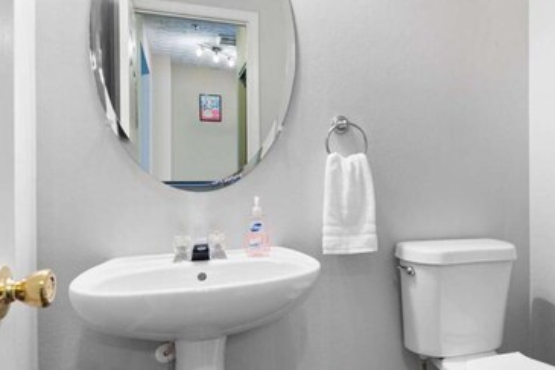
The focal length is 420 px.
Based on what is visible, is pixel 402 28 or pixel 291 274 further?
pixel 402 28

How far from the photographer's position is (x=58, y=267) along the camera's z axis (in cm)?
136

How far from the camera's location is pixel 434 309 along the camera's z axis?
140cm

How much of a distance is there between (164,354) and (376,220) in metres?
0.81

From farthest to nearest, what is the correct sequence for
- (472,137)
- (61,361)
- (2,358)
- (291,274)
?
(472,137)
(61,361)
(291,274)
(2,358)

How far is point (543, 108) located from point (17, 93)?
182cm

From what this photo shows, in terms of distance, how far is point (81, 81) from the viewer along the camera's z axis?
4.49 ft

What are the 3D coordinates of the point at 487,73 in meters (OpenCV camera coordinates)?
(0.89, -0.47, 1.65)

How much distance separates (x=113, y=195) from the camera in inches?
54.6

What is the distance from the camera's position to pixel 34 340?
4.40 feet

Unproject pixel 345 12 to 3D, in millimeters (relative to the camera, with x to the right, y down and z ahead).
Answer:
(259, -634, 1521)

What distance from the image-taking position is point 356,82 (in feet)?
5.04

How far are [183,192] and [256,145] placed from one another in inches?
11.0

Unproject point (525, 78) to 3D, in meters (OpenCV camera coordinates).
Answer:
(1.09, -0.47, 1.69)

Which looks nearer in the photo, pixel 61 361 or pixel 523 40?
pixel 61 361

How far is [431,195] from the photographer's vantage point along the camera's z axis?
161cm

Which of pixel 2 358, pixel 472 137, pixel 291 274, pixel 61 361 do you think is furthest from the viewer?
pixel 472 137

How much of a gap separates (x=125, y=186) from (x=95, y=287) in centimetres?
35

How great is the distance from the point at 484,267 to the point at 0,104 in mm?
1400

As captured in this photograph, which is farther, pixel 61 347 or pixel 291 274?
pixel 61 347

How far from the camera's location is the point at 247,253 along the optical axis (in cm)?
139

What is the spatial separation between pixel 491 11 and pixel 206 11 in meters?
1.16

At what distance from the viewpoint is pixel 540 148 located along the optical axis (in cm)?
164
